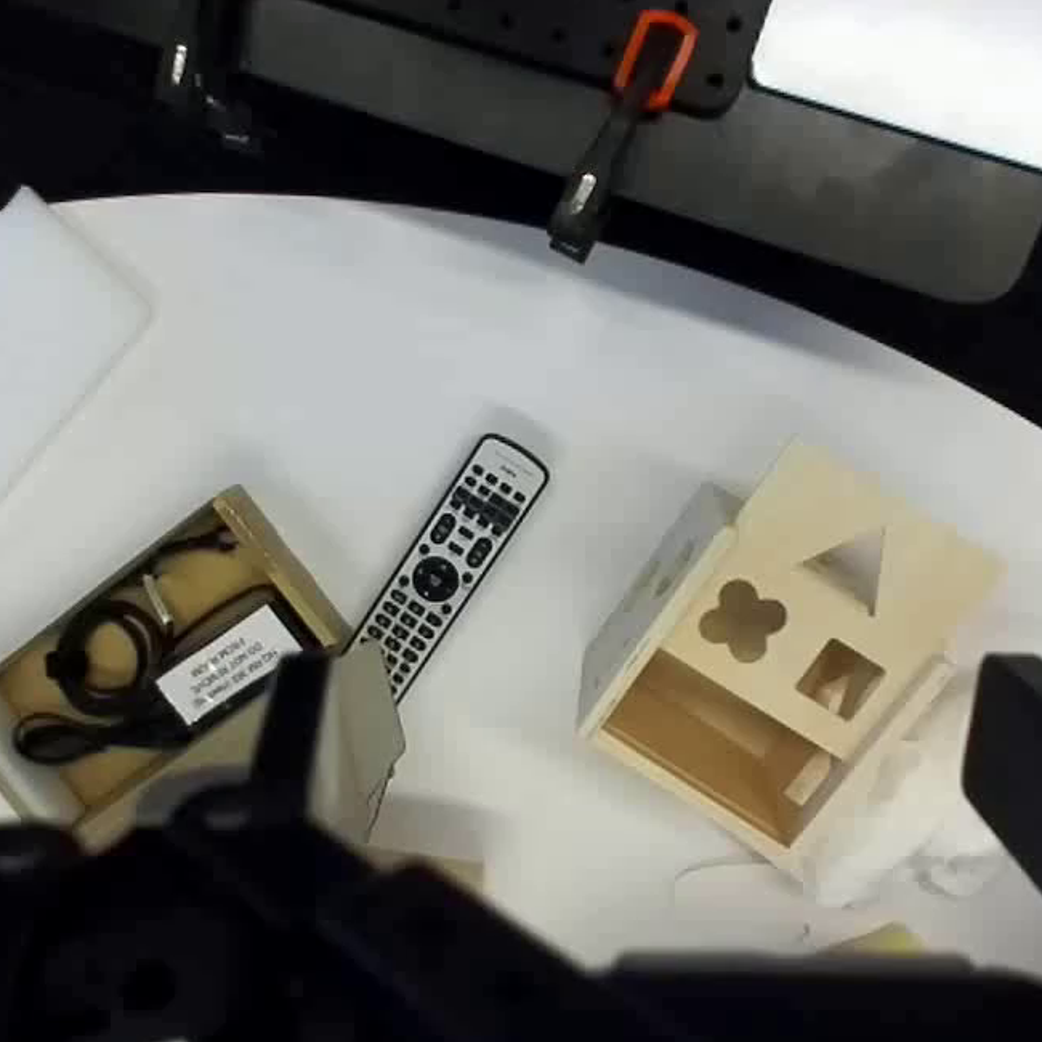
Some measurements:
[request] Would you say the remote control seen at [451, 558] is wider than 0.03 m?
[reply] yep
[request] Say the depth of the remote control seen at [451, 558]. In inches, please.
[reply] 29.6
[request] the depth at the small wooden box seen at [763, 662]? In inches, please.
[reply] 24.8
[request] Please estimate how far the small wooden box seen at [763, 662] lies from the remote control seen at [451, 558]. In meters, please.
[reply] 0.212
